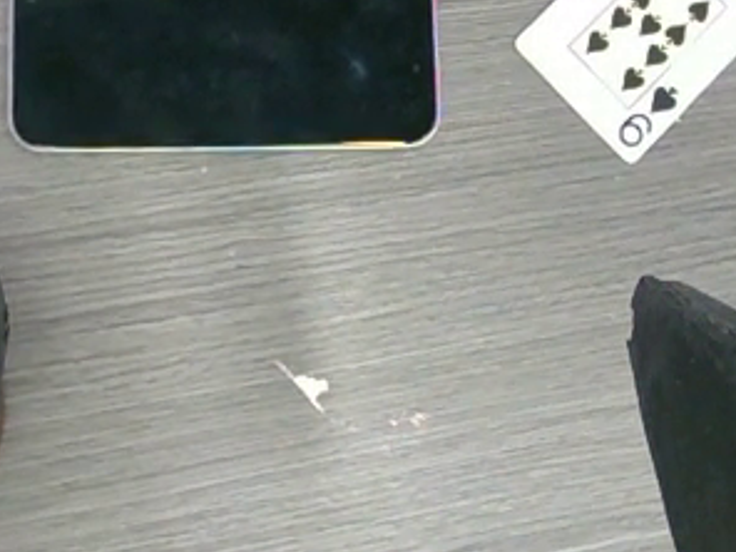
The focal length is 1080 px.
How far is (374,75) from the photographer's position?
0.372m

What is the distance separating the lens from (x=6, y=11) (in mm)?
358

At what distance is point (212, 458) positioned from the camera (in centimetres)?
36.9

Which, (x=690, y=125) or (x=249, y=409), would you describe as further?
(x=690, y=125)

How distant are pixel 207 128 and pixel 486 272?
110 mm

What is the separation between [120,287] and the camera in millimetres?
364

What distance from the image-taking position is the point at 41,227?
360 mm

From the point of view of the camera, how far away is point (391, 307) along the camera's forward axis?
379mm

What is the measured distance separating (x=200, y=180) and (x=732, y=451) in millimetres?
276

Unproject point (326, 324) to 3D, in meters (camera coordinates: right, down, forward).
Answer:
(-0.014, 0.016, 0.375)

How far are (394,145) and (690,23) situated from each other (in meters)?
0.124

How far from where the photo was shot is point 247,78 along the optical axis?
1.198ft

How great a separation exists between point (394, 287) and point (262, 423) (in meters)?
0.065

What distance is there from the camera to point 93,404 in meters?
0.362

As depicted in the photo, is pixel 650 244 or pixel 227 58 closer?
pixel 227 58

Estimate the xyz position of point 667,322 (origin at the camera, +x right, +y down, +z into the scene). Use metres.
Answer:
(0.037, 0.005, 0.134)

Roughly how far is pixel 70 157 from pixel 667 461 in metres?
0.272

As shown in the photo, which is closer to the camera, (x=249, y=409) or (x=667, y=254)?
(x=249, y=409)

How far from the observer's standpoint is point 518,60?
0.388m

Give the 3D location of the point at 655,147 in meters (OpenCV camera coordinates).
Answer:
(0.106, -0.048, 0.396)
